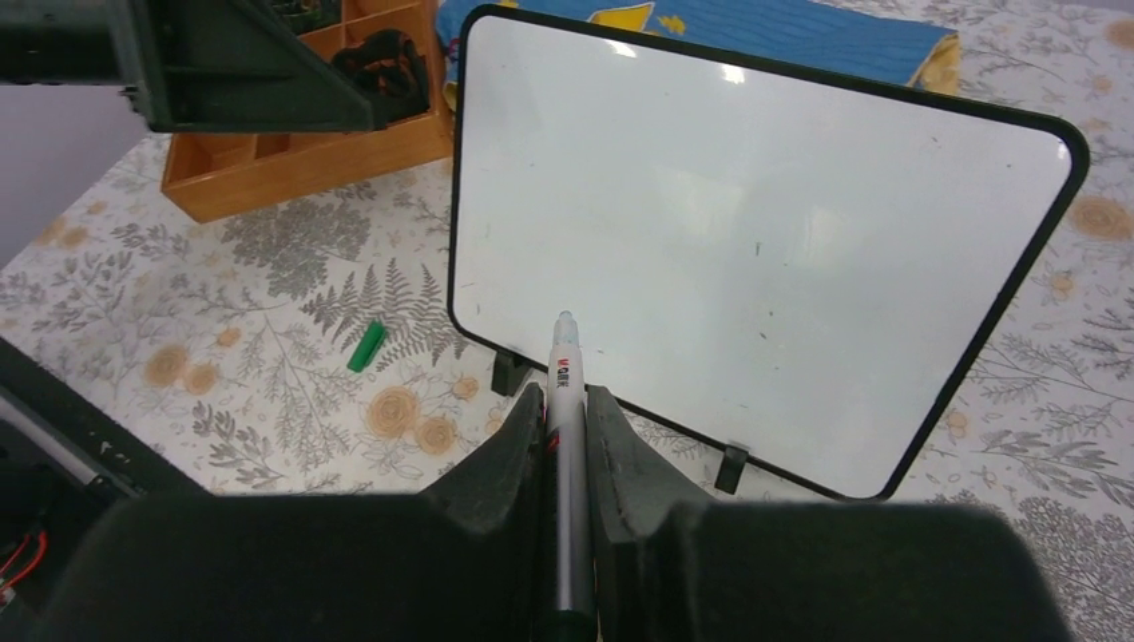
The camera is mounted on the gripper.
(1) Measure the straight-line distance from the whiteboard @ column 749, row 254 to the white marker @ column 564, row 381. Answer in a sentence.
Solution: The vector from the whiteboard @ column 749, row 254 to the white marker @ column 564, row 381 has a length of 18.4 cm.
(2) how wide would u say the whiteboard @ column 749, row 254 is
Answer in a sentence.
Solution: The width of the whiteboard @ column 749, row 254 is 20.6 cm.
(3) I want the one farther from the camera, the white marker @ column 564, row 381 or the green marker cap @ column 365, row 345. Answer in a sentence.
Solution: Between the white marker @ column 564, row 381 and the green marker cap @ column 365, row 345, the one lying at greater depth is the green marker cap.
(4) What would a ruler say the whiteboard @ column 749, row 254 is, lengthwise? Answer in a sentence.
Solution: At its longest, the whiteboard @ column 749, row 254 measures roughly 29.9 cm.
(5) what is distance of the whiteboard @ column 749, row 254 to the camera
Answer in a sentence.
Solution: The distance from the camera to the whiteboard @ column 749, row 254 is 29.4 cm.
